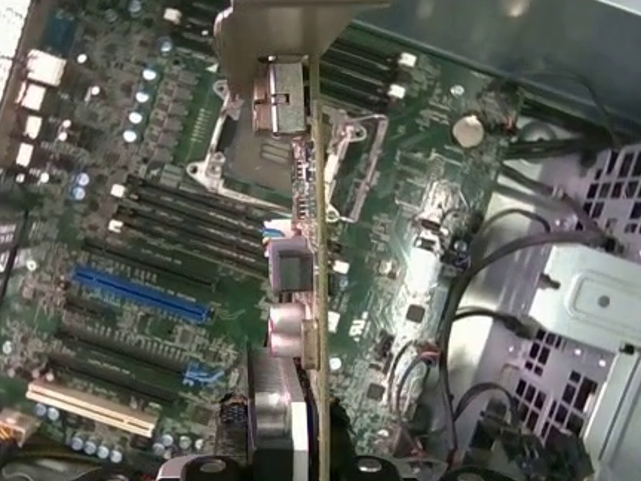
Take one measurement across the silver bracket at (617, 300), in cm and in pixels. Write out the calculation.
Physical span ≈ 4.8 cm
Endpoints: (601, 350), (631, 263)
Span in the image = √((631 − 601)² + (350 − 263)²) = 92 px
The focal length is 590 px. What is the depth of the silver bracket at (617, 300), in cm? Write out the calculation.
Depth = focal length × physical span ÷ span in the image = 590 × 4.8 ÷ 92 = 30.8 cm
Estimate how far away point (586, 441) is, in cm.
31.2
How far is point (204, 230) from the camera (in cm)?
38.2
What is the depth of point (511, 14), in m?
0.28
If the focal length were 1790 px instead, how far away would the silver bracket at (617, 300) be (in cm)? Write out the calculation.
Depth = focal length × physical span ÷ span in the image = 1790 × 4.8 ÷ 92 = 93.4 cm
